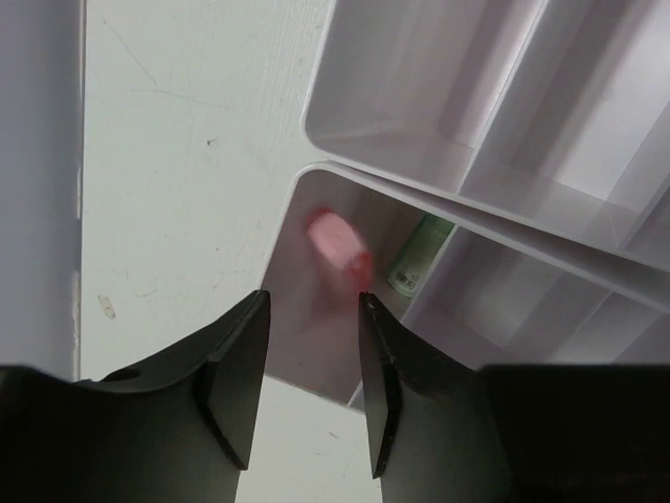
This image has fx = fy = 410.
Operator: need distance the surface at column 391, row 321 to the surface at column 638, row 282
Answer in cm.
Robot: Approximately 8.8 centimetres.
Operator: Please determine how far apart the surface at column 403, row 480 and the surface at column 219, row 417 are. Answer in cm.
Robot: Approximately 3.9 centimetres.
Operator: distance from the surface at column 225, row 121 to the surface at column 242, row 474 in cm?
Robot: Approximately 35.2 centimetres.
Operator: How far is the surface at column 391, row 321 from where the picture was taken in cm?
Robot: Approximately 11.0 centimetres.
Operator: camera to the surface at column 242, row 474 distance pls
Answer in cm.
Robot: Approximately 42.9 centimetres.
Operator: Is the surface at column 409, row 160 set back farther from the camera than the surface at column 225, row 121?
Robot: Nope.
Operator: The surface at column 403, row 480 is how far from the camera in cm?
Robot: Approximately 7.4 centimetres.
